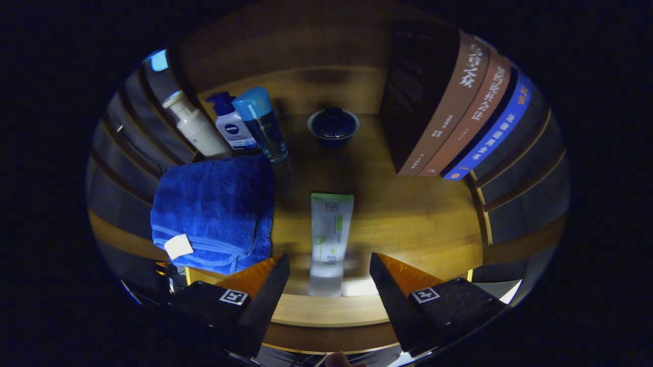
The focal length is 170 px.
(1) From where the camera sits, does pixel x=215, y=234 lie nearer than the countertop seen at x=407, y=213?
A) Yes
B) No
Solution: A
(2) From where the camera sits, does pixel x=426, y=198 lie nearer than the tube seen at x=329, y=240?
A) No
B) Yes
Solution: A
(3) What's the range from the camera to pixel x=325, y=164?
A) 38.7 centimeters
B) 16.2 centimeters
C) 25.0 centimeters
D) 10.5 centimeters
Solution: C
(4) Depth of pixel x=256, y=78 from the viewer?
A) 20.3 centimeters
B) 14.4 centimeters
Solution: A
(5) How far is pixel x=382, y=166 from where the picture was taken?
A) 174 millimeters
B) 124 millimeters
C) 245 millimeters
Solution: C
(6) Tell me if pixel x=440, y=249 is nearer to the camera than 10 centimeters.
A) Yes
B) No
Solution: B
